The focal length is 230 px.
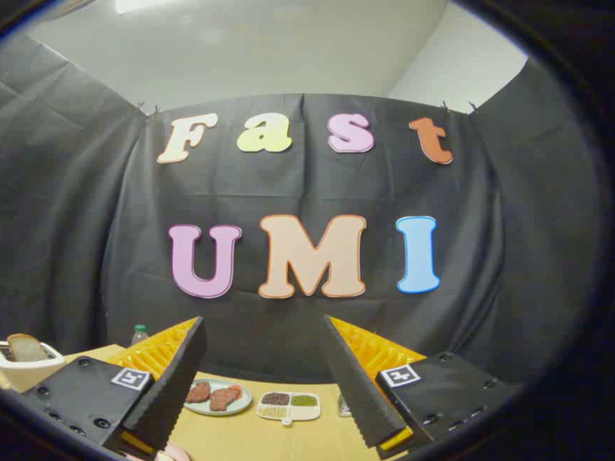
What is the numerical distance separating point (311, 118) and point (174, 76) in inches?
59.03

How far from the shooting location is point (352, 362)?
0.282 ft

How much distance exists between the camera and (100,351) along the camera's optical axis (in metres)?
0.442

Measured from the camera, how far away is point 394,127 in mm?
813

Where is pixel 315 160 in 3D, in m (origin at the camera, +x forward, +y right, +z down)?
(0.792, 0.037, -0.285)

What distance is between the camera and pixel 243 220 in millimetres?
751

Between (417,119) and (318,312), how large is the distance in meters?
0.969

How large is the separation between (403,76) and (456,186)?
137.5 cm

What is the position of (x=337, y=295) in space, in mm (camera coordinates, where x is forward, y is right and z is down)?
(689, 97, 230)

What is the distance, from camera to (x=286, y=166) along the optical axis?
2.566 ft

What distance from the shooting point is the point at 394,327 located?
26.20 inches

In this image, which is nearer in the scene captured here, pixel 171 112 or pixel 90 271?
pixel 90 271

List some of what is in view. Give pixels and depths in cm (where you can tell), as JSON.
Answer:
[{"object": "bread slice", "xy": [27, 347]}, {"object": "small divided dish", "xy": [289, 406]}, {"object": "bottle", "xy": [139, 334], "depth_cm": 43.6}, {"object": "pink-rimmed plate", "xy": [170, 459]}, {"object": "worktop", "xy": [248, 440]}]

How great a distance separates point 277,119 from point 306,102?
18.2 cm

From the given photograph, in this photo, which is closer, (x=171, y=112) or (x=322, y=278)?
(x=322, y=278)

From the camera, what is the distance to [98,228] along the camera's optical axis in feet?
2.221

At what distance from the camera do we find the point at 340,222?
0.732 m

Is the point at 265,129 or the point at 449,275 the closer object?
the point at 449,275
